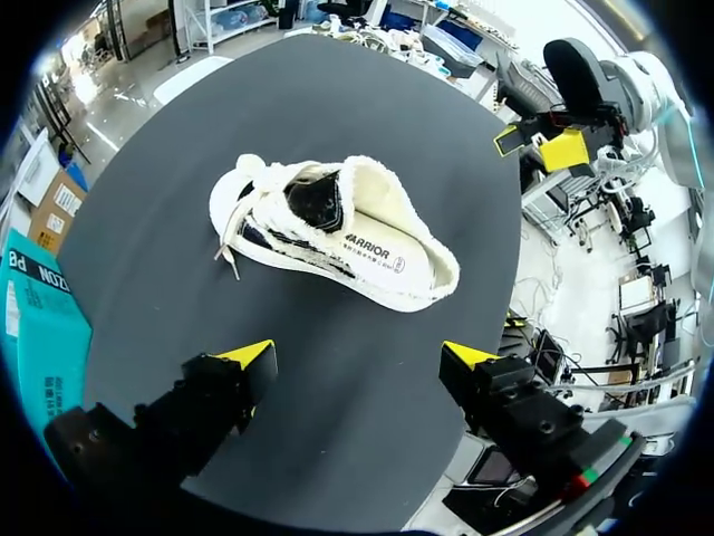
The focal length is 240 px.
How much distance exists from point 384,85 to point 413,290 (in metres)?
0.41

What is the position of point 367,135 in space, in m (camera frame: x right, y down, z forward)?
(0.012, -0.188, 0.313)

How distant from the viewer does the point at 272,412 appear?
0.18 m

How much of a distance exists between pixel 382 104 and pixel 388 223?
268mm

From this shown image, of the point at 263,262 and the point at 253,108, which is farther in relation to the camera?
the point at 253,108

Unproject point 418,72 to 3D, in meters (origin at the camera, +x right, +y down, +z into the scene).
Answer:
(0.152, -0.485, 0.441)

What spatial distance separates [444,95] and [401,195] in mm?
441

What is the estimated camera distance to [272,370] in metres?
0.10

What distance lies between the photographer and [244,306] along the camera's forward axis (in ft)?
0.69

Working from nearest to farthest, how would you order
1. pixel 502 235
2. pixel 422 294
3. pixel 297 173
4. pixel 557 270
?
pixel 297 173 → pixel 422 294 → pixel 502 235 → pixel 557 270

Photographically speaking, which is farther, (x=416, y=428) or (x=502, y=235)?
(x=502, y=235)

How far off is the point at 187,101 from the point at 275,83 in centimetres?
17.6

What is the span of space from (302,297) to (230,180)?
0.448 feet

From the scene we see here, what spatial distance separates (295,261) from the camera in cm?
21.6

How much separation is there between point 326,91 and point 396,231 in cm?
30.4

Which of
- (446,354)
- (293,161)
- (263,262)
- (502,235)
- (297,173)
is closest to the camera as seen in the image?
(446,354)

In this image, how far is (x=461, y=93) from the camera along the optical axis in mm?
452

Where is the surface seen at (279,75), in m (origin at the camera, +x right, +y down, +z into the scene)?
(-0.155, -0.364, 0.331)

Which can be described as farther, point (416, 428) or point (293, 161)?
point (293, 161)

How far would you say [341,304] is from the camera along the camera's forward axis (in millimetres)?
234

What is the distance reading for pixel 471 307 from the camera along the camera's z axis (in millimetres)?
265

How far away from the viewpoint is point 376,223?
0.781 ft

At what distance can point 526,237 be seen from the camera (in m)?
1.42
